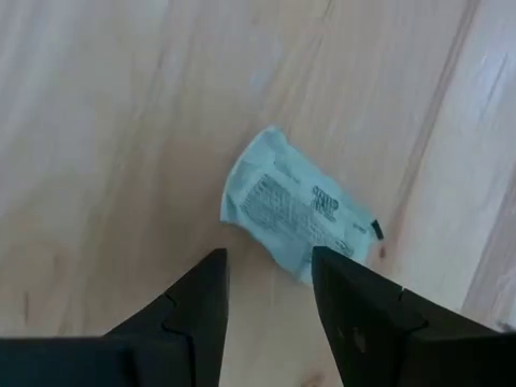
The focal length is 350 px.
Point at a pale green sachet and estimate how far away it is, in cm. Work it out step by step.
Pixel: (300, 218)
Opposite edges: (265, 248), (330, 177)
Size in the image = sqrt((330 - 265)^2 + (248 - 177)^2) = 96 px
Real size: about 3.2 cm
Depth = focal length * real size / size in the image = 350 * 3.2 / 96 = 11.7 cm
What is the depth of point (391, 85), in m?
0.121
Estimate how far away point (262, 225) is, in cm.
11.3
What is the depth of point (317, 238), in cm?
11.9
